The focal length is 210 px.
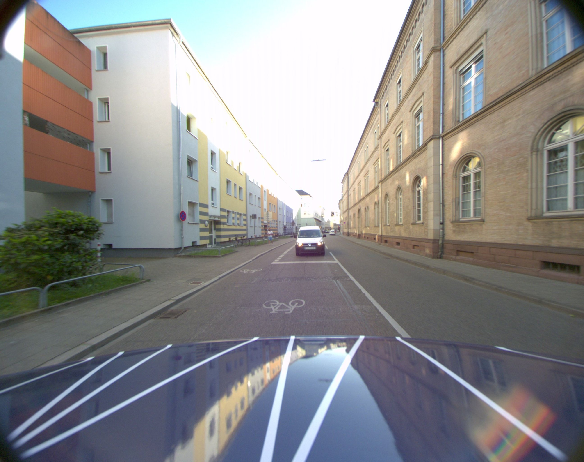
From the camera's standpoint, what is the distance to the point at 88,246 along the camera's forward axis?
5655mm

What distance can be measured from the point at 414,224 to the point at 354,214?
88.2 ft

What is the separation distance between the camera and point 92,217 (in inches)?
445

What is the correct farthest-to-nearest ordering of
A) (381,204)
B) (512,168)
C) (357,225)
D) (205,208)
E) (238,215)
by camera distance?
(357,225) → (238,215) → (381,204) → (205,208) → (512,168)

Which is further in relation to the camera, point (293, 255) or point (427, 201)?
point (293, 255)

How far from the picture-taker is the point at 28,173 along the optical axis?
841cm

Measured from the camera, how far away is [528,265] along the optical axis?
6285 millimetres

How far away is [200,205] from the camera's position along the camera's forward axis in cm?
1368

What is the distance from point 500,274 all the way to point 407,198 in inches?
283

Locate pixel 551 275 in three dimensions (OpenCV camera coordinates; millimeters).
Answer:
(7274, 1190, 5778)

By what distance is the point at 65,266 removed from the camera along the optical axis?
4.63 m

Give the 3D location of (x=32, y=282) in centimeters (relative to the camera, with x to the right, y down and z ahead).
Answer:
(-555, 105, 436)

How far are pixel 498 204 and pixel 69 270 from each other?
1283 cm

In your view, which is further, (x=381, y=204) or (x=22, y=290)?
(x=381, y=204)

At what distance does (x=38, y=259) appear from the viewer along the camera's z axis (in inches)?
175

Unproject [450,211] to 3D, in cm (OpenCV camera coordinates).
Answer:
(726, -101, 948)

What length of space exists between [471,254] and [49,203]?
2130 cm

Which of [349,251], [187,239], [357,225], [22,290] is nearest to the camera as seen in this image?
[22,290]

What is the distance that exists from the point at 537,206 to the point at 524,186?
0.73 metres

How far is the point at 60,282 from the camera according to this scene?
457 centimetres

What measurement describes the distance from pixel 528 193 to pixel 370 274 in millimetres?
5334

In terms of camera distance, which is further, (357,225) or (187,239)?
(357,225)

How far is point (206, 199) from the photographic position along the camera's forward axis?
1441 centimetres
